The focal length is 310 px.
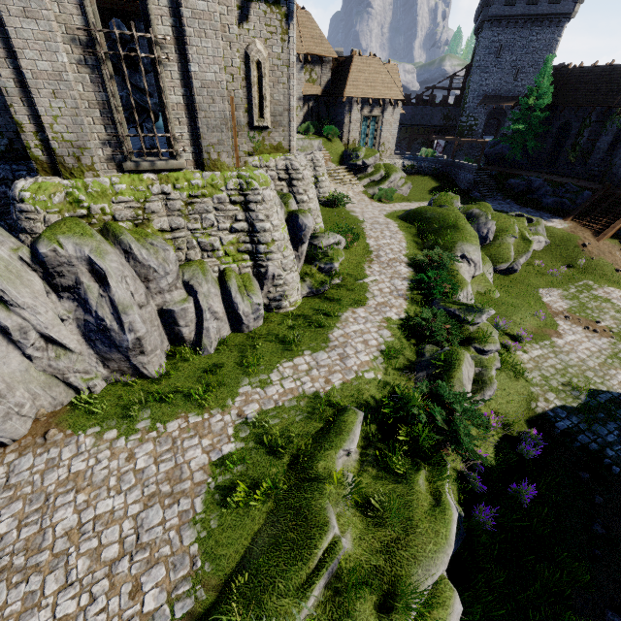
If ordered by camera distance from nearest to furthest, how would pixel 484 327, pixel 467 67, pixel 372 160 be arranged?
pixel 484 327 < pixel 372 160 < pixel 467 67

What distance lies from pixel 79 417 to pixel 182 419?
282 centimetres

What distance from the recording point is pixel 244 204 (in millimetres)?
10781

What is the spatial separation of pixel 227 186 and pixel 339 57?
93.8ft

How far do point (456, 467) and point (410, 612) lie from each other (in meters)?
4.93

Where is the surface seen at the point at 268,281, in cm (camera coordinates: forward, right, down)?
(1183, -161, -109)

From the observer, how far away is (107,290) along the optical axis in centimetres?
842

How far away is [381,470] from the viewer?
764cm

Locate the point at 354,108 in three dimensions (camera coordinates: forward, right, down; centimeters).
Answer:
(2923, 416, -1905)

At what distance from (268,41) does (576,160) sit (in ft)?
114

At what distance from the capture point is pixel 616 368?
44.7ft

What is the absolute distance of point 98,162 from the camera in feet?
29.0

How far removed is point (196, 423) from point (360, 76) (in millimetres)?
32962

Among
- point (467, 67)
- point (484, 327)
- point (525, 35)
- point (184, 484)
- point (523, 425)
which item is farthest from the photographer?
point (467, 67)

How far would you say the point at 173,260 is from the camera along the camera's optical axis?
31.8 feet

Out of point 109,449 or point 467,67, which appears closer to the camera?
point 109,449

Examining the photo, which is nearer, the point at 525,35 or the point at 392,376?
the point at 392,376

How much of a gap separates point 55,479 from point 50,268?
206 inches

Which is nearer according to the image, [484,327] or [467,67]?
[484,327]

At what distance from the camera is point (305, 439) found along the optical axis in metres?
8.00

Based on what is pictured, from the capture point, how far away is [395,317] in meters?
12.7

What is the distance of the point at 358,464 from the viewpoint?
25.3 ft

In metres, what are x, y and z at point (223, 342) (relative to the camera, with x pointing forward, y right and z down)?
(10.92, -3.05, 1.11)
